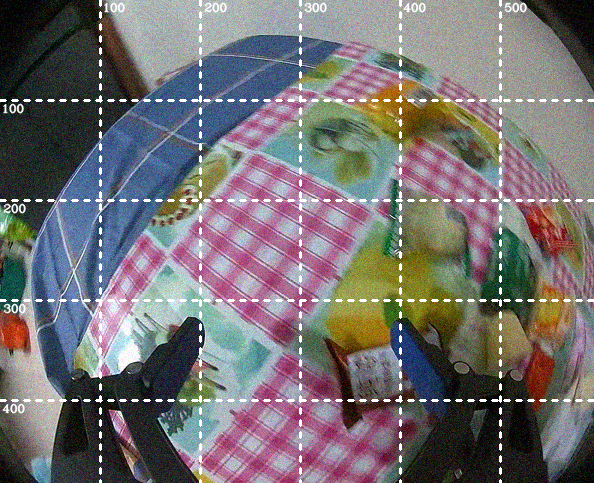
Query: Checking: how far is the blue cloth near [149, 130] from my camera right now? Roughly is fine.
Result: 237 millimetres
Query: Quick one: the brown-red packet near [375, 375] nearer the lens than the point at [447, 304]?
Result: Yes
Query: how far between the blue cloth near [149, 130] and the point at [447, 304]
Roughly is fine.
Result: 399 millimetres
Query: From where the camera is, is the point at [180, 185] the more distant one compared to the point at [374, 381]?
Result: Yes
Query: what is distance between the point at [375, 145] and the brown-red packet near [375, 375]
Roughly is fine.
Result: 200 millimetres
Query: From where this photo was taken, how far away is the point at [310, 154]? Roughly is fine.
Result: 196 millimetres
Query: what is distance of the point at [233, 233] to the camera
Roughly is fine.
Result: 174 millimetres
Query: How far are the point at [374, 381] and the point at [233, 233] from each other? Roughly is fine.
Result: 144 millimetres
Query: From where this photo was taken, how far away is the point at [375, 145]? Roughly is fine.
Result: 198 millimetres
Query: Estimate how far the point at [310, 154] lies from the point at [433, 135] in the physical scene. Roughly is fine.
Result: 147 millimetres
